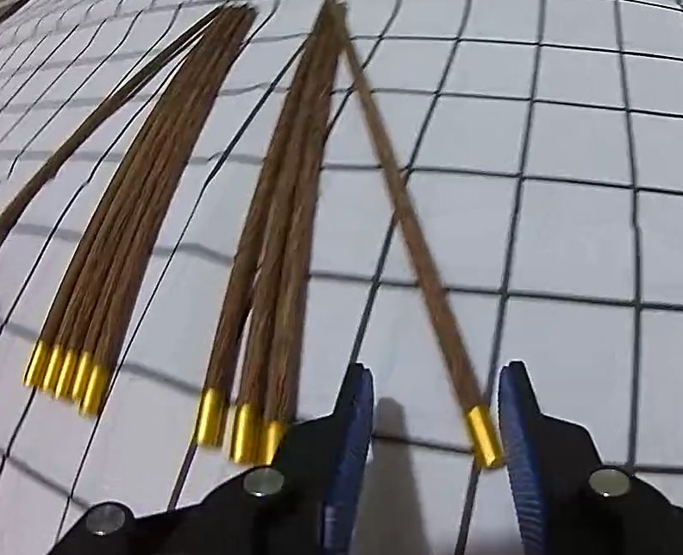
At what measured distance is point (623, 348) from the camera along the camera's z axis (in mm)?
130

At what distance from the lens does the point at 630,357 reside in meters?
0.128

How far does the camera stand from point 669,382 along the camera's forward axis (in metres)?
0.121

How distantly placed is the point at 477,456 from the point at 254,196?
12.1 centimetres

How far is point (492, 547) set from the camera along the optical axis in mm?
113

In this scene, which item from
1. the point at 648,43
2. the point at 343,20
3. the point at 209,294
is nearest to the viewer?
the point at 209,294

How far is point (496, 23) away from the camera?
234 mm

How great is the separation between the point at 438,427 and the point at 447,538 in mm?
30

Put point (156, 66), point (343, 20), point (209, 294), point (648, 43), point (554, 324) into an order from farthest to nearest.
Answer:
point (156, 66)
point (343, 20)
point (648, 43)
point (209, 294)
point (554, 324)

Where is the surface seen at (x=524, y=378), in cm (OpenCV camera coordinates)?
(3.9, 2.2, 10.8)

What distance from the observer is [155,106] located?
25.3 centimetres

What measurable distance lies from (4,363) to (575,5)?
12.46 inches

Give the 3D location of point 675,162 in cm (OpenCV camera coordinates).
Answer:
(11.9, -4.1, 16.1)

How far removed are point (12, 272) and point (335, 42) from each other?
0.632 feet

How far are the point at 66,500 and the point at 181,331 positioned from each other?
2.76 inches

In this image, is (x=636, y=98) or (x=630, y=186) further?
(x=636, y=98)

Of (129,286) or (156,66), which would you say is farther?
(156,66)

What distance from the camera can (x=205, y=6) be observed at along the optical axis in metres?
0.319

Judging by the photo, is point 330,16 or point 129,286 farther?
point 330,16

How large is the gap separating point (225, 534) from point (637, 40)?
0.255 m

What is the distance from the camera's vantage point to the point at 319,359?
154 mm

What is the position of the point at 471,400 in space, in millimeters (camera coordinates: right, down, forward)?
(34, 33, 135)

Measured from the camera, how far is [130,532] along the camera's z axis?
0.227 feet
